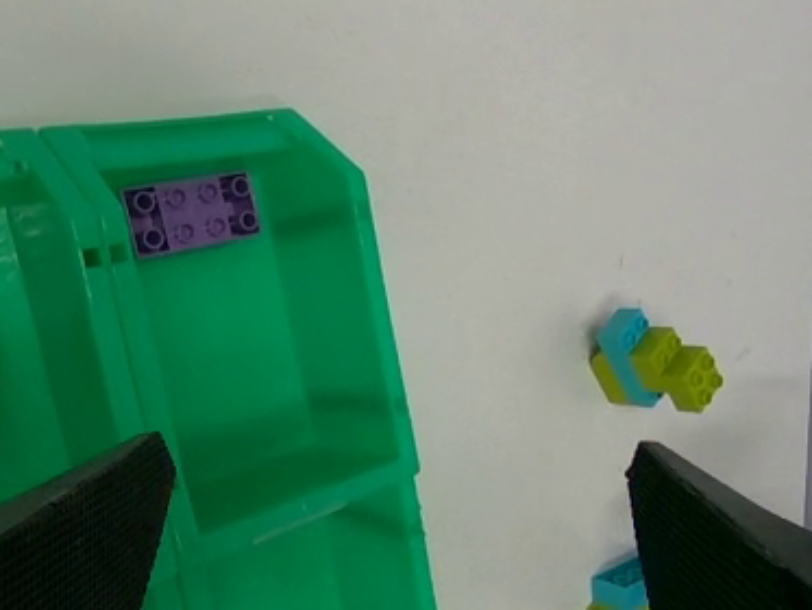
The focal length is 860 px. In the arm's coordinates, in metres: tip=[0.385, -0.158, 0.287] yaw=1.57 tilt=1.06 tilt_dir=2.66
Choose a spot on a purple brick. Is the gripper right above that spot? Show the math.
Purple brick: at (199, 212)
Where the gripper would land: (13, 390)
Error right in the picture ~ 0.074 m
Error up in the picture ~ 0.082 m
Picture right, in the arm's axes = (cos(yaw), sin(yaw)) = (cos(1.57), sin(1.57)) = (0.001, 1.000)
Picture up, in the arm's axes = (-sin(yaw), cos(yaw)) = (-1.000, 0.001)
Move = error right * picture right + error up * picture up = 0.074 * (0.001, 1.000) + 0.082 * (-1.000, 0.001) = (-0.082, 0.074) m
Target = tip + move = (0.385, -0.158) + (-0.082, 0.074) = (0.303, -0.084) m
Distance to move = sqrt((-0.082)**2 + 0.074**2) = 0.110 m
Lined up (within 0.02 m)? 0.110 >= 0.02, so no
